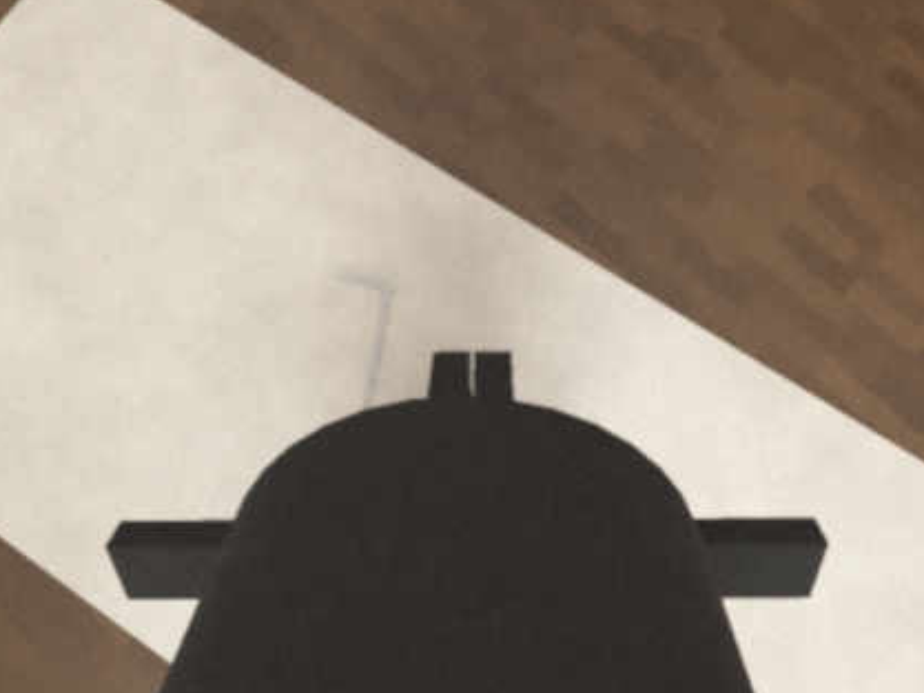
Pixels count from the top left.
Relative to the gripper, the hex key is on the left.
For the TCP to aim directly at pixel (116, 678), the required in-plane correction is 135 mm left and 156 mm down.
In camera coordinates, the hex key has a depth of 262 mm.
Only counting the approach direction, pixel (116, 678) is forward of the fingertip plane by 23 mm.
